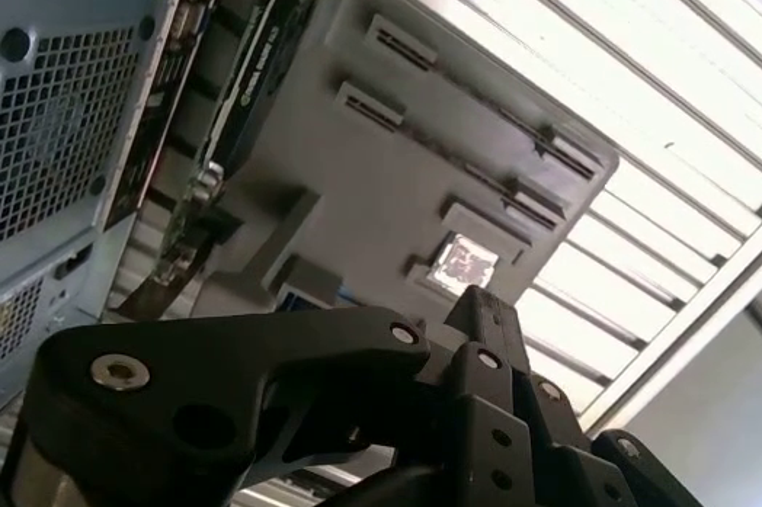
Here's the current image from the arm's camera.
the square silver processor chip observed depth: 365 mm.
the square silver processor chip width estimate: 37 mm.
